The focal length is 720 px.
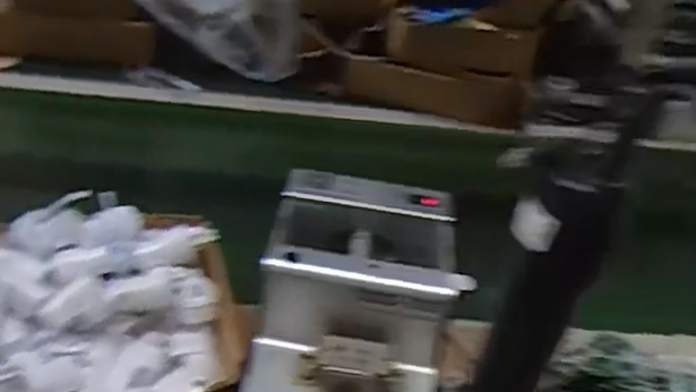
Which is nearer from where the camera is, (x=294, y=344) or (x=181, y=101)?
(x=294, y=344)

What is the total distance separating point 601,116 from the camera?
114.4cm

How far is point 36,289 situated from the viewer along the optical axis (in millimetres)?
516

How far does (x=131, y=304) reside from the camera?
550mm

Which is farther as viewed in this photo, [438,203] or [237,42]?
[237,42]

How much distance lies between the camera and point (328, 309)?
506 millimetres

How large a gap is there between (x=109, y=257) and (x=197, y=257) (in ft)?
0.229

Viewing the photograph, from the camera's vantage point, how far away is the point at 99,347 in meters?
0.538

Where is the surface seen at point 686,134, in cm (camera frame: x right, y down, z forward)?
(53.1, -9.7, 117.7)

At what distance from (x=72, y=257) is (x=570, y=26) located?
37.45 inches

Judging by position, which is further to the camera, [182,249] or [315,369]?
[182,249]

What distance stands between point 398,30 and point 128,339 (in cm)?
62.4

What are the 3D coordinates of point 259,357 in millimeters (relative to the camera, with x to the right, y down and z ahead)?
(-59, 108, 481)

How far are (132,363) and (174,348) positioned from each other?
0.033 meters

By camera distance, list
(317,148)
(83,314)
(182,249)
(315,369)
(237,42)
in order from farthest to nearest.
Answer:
(317,148) > (237,42) > (182,249) > (83,314) > (315,369)

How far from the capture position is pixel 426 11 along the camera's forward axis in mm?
1018

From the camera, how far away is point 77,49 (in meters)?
1.054

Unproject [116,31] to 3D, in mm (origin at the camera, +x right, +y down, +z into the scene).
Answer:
(-350, -248, 1069)

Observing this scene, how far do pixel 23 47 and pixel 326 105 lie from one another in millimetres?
445

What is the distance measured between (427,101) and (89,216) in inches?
22.38

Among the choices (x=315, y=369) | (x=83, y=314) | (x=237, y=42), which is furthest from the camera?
(x=237, y=42)

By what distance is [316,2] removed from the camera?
1.072 m

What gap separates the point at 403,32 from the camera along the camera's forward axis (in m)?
1.010
